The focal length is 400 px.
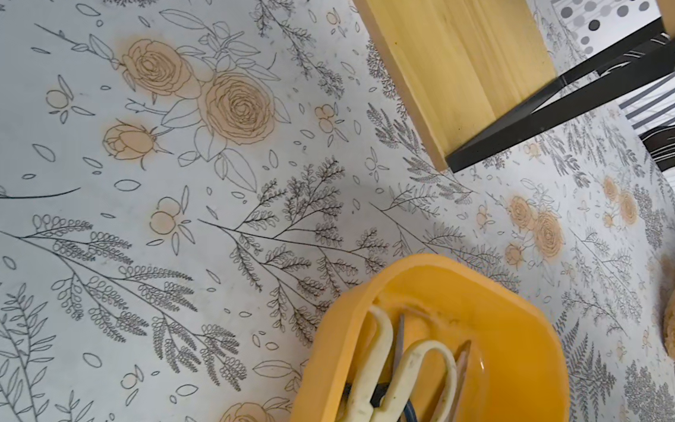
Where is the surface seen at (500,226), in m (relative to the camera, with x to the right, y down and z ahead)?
(0.138, 0.013, 0.318)

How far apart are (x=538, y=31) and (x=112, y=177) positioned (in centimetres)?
37.9

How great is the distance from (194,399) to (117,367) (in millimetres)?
35

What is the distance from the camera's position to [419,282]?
22.4cm

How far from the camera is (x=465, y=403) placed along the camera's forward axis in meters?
0.263

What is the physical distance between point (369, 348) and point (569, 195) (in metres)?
0.278

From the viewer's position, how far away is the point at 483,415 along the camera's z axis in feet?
0.858

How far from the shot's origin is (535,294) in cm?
32.3

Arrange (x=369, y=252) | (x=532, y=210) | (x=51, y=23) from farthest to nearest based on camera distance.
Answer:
1. (x=532, y=210)
2. (x=369, y=252)
3. (x=51, y=23)

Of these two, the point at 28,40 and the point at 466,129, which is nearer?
the point at 28,40

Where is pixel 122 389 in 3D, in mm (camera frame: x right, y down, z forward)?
(-91, 73, 190)

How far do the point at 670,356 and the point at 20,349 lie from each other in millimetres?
582

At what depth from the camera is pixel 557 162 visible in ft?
1.224

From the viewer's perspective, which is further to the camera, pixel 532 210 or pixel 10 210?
pixel 532 210

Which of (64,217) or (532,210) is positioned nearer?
(64,217)

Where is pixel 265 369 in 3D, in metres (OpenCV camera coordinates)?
(-0.035, 0.078, 0.217)

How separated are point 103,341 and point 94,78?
11.2cm

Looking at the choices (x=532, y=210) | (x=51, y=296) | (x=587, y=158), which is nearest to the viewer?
(x=51, y=296)

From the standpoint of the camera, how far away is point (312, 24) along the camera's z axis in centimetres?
27.2

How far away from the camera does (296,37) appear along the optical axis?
0.869ft

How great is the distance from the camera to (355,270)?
0.826 ft

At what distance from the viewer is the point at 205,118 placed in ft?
0.755

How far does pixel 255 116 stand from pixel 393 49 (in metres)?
0.111
